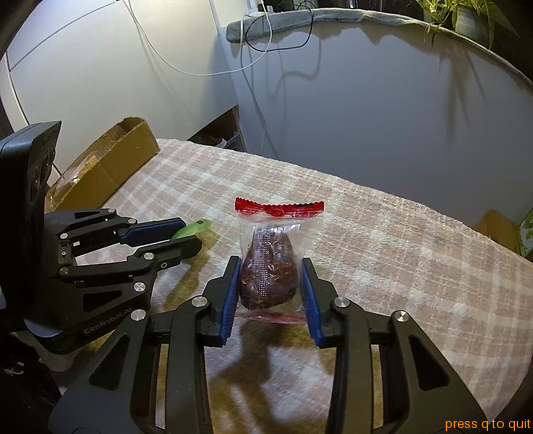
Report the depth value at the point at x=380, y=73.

36 cm

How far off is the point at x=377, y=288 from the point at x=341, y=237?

5 cm

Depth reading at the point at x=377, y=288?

12 cm

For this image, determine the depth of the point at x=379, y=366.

9 cm

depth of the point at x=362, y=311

7 cm

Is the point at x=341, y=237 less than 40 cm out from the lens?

yes

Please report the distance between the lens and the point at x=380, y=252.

14 cm

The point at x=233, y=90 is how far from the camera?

65 cm

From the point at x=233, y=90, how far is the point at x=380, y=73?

51 cm

